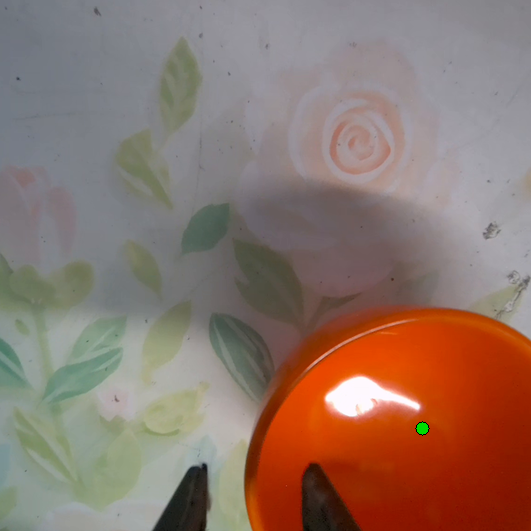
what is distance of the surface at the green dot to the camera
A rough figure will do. About 14 centimeters
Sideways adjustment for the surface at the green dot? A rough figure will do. 7 centimeters right
